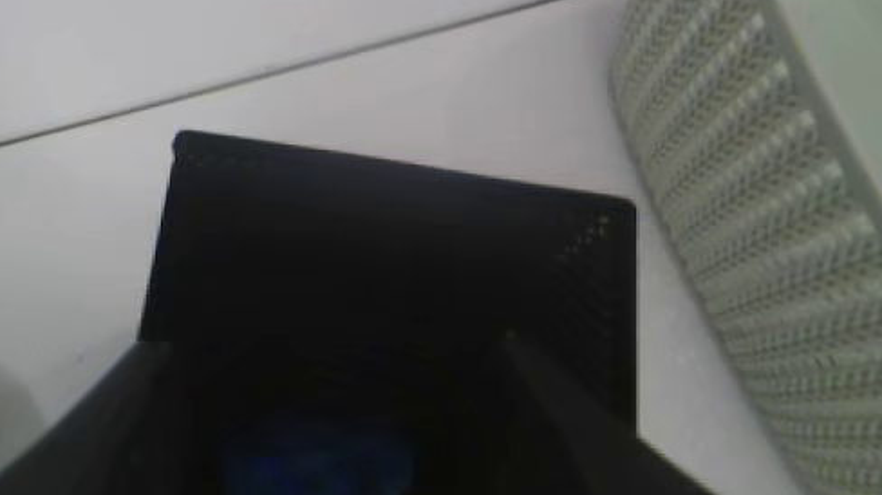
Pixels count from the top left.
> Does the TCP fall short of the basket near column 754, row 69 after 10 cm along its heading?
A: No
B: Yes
A: No
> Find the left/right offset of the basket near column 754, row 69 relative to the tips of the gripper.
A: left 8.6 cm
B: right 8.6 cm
B: right 8.6 cm
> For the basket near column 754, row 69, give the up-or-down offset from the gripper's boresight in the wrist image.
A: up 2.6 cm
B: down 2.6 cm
A: up 2.6 cm
